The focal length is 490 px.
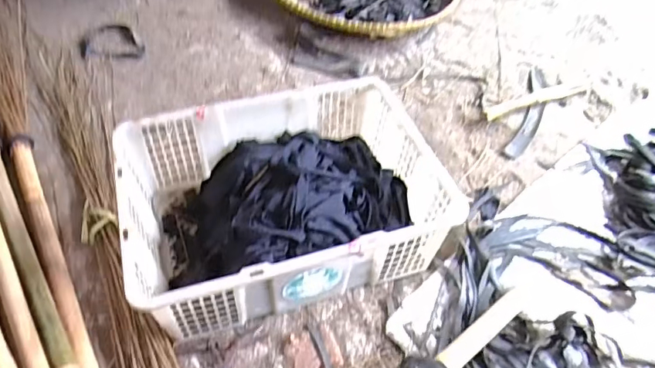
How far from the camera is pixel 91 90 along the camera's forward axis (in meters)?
1.055

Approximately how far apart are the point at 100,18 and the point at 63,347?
0.864 meters

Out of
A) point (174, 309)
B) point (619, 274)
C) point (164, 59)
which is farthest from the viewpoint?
point (164, 59)

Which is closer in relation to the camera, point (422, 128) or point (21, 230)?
point (21, 230)

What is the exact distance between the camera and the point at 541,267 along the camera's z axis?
80.4cm

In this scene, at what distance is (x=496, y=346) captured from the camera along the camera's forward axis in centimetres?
71.9

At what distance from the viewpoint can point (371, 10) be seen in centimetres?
121.1

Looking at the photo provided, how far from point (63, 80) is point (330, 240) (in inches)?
30.23

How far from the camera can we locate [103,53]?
1128 millimetres

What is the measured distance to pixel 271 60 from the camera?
112.5 cm

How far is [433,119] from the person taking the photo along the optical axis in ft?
3.409

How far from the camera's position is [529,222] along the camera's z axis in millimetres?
860

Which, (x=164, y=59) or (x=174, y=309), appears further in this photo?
(x=164, y=59)

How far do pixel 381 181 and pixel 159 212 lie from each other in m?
0.394

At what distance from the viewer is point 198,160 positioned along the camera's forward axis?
0.869 m

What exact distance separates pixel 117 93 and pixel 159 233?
0.395m

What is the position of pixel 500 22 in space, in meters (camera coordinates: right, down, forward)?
(0.437, -0.406, 1.229)

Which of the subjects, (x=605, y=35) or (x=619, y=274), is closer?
(x=619, y=274)

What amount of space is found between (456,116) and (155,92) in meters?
0.648

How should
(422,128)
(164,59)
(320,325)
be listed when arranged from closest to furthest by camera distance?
1. (320,325)
2. (422,128)
3. (164,59)

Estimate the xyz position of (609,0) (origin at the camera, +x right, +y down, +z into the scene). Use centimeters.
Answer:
(76.0, -49.4, 131.2)

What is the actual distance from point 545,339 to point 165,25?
3.455 ft

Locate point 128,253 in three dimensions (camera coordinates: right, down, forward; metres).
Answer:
(-0.259, 0.091, 0.634)
